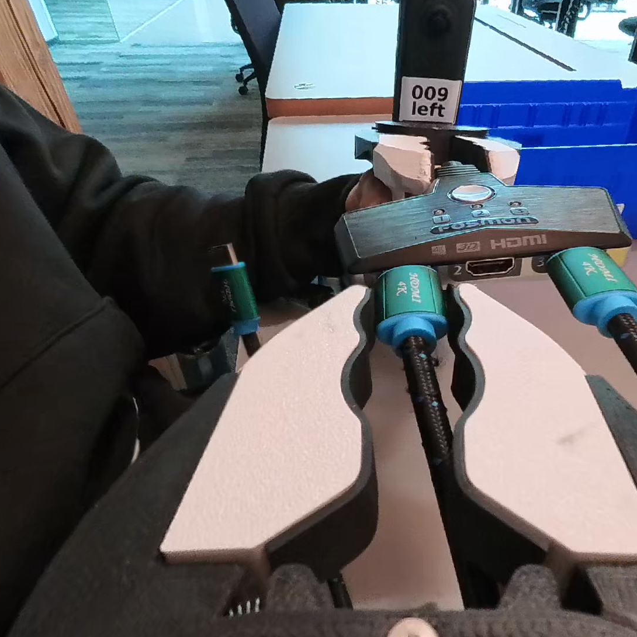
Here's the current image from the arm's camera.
For pixel (575, 151) versus pixel (581, 31), closer to the camera is pixel (575, 151).
Between pixel (398, 539) and pixel (69, 116), the lens is nearest to pixel (398, 539).
Measured point to point, pixel (69, 116) and pixel (398, 539) are 87.4 cm apart.
From the lens, pixel (203, 67) is about 419.2 cm away.
In camera coordinates, pixel (499, 292) has a depth of 37.9 cm.
From the viewpoint of this photo, pixel (107, 524) is 7.4 cm away.
